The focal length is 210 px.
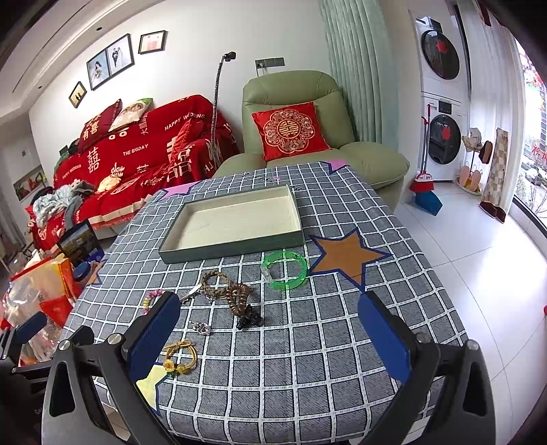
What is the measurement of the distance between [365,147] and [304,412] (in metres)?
1.177

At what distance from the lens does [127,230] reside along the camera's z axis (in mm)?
561

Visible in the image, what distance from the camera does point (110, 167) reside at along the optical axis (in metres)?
1.601

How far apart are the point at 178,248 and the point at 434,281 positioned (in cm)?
50.7

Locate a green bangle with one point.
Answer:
(284, 265)

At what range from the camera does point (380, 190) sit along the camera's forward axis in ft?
2.914

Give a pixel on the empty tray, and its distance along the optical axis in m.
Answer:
[236, 248], 0.383 m

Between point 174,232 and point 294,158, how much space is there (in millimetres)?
874

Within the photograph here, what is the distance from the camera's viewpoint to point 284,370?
215 millimetres

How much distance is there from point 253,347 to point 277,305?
0.073 metres

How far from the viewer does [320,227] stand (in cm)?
42.5

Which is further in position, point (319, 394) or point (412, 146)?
point (412, 146)

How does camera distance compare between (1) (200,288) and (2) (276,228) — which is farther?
(2) (276,228)

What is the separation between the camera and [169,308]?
92mm

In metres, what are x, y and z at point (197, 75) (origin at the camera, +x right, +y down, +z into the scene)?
(-0.657, -1.467, 1.465)

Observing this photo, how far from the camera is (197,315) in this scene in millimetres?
299

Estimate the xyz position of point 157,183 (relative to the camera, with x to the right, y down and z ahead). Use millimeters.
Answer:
(-701, -318, 1185)

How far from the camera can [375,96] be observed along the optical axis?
94.3 centimetres

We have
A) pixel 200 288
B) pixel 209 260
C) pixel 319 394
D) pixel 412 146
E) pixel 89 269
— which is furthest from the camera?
pixel 412 146
